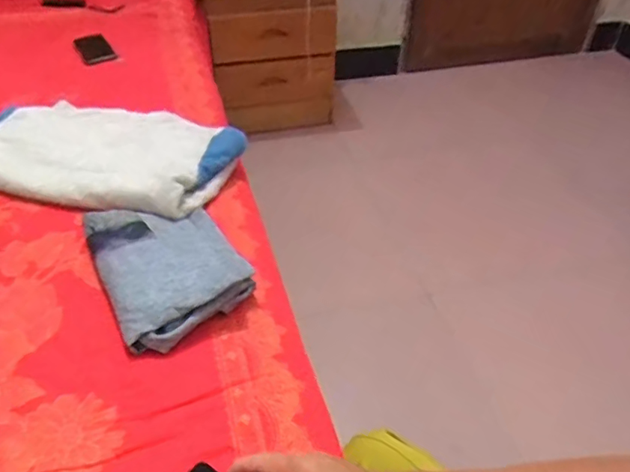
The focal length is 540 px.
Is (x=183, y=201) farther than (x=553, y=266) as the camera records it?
No

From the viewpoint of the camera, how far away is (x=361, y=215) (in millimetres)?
1896

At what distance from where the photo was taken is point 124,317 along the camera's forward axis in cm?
59.3

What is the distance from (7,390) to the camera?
1.804ft

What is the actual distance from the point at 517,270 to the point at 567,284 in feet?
0.472

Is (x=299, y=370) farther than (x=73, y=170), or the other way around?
(x=73, y=170)

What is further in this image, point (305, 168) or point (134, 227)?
point (305, 168)

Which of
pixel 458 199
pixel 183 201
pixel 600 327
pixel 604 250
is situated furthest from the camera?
pixel 458 199

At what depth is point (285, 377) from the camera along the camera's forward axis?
56.5 centimetres

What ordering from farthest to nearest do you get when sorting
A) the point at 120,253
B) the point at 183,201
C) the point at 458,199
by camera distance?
the point at 458,199, the point at 183,201, the point at 120,253

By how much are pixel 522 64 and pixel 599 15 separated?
470 mm

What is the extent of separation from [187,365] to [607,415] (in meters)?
1.533

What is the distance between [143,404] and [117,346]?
84 mm

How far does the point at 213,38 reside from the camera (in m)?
1.610

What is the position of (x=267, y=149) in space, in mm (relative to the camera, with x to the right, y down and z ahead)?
(-161, -294, 1817)

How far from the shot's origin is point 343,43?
7.608 ft

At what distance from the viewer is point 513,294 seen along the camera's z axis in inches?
60.32

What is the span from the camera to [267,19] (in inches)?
62.11

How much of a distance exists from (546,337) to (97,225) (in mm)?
1354

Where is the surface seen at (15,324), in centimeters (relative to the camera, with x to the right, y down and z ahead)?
(-35.5, 10.4, 62.1)

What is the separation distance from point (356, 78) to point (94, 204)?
1.452 metres

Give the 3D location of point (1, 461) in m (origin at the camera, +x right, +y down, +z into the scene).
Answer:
(-0.295, 0.213, 0.493)

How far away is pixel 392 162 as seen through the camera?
1.806 meters
